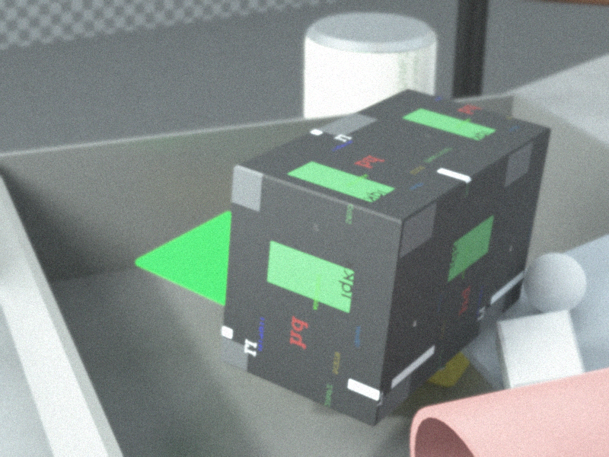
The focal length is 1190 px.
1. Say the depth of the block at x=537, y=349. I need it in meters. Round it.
0.43
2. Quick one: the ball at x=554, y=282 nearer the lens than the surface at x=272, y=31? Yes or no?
yes
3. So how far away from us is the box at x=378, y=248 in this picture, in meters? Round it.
0.38
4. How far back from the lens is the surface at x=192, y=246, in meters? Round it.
0.54
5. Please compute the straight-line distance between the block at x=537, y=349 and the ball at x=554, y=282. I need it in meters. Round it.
0.05
